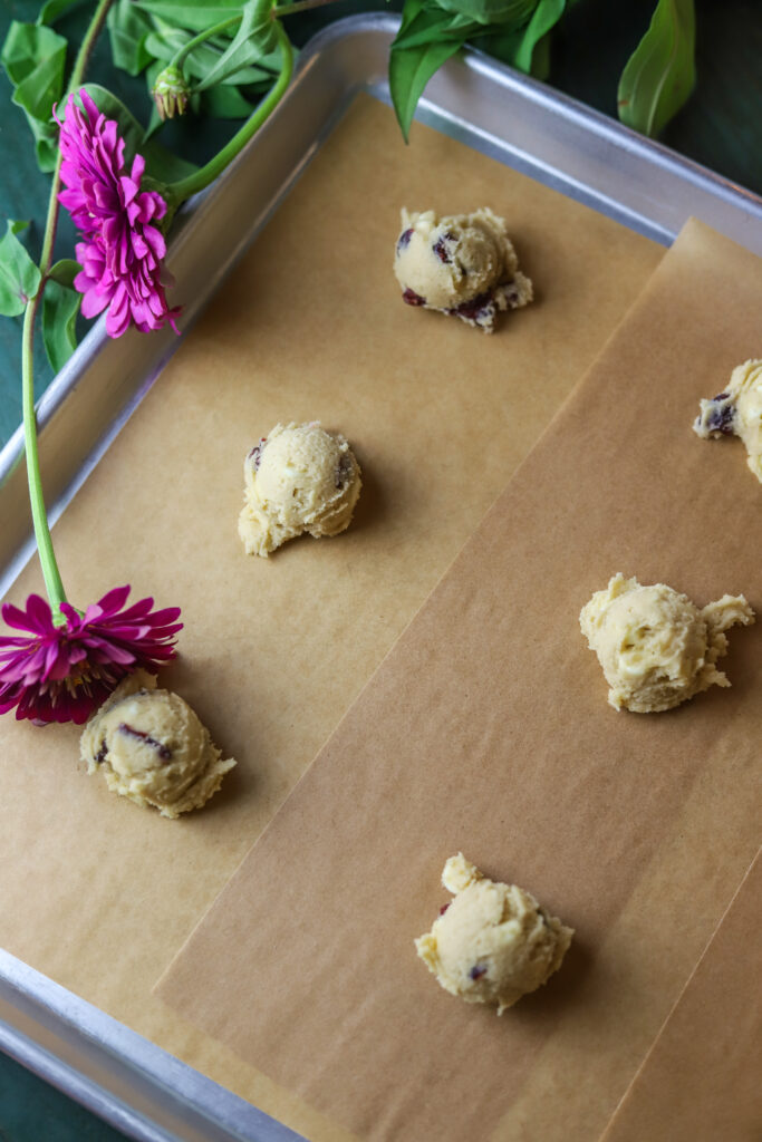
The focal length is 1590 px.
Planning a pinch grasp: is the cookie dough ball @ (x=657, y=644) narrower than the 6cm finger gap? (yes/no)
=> Yes.
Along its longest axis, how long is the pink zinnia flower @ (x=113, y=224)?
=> Approx. 7.2cm.
